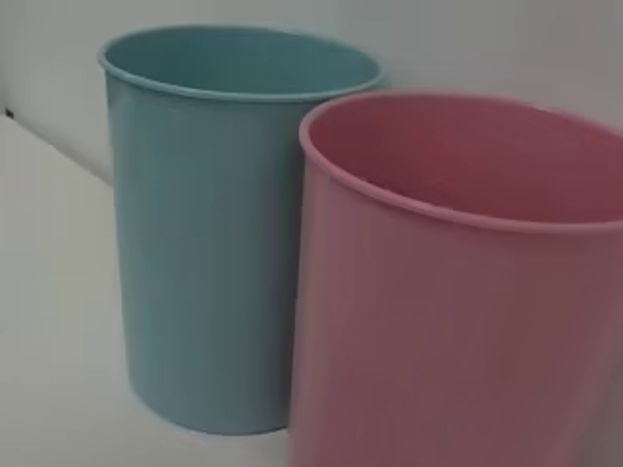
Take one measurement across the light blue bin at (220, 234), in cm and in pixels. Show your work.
True size ≈ 26.9 cm
Opposite edges: (242, 26), (242, 435)
Size in the image = 435 − 26 = 409 px
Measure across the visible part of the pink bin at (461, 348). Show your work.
True size ≈ 14.5 cm
Opposite edges: (296, 350), (616, 361)
Size in the image = √((616 − 296)² + (361 − 350)²) = 320 px
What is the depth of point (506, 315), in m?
0.287
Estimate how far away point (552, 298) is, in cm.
28.3
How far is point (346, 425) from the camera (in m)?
0.349
